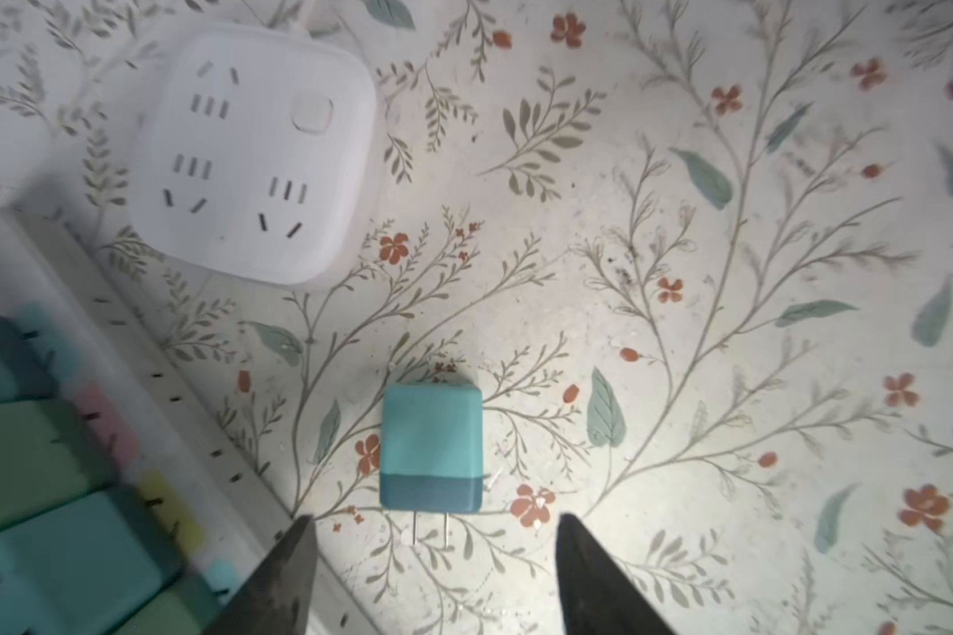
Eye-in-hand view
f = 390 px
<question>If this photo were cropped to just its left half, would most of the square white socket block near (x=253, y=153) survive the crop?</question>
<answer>yes</answer>
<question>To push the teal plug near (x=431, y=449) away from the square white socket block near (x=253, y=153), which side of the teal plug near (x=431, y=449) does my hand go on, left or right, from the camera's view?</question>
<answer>left</answer>
